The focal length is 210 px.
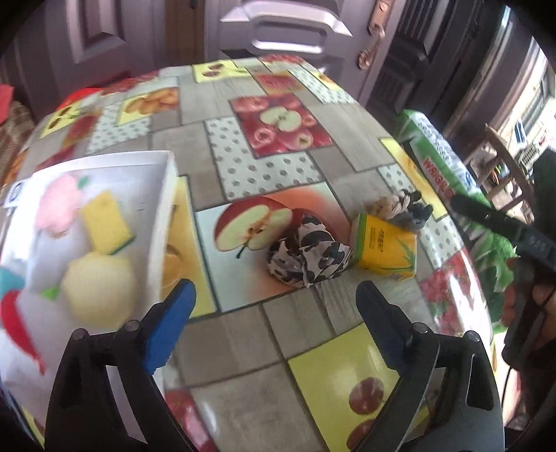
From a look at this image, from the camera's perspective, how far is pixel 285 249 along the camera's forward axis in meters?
0.168

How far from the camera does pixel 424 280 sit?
20.3 centimetres

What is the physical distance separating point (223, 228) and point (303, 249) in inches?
3.25

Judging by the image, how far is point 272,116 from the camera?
0.303m

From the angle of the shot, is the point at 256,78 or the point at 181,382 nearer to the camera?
the point at 181,382

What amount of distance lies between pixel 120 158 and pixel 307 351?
271mm

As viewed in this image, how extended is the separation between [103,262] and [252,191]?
0.541 ft

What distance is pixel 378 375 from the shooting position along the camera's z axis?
0.148m

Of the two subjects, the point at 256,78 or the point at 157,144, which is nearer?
the point at 157,144

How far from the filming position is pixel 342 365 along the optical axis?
152 mm

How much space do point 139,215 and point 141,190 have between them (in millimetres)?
31

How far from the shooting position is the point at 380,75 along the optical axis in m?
1.281

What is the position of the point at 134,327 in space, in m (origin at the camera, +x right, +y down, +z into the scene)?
(-0.056, 0.041, 0.065)

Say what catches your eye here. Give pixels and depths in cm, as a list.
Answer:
- white tray (163, 222): 17.1 cm
- yellow tissue pack (384, 247): 18.4 cm

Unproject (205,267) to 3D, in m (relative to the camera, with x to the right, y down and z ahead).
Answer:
(-0.062, 0.036, 0.182)

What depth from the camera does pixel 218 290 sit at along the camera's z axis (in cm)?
17.3

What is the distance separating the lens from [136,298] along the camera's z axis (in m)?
0.131

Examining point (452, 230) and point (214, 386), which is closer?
point (214, 386)
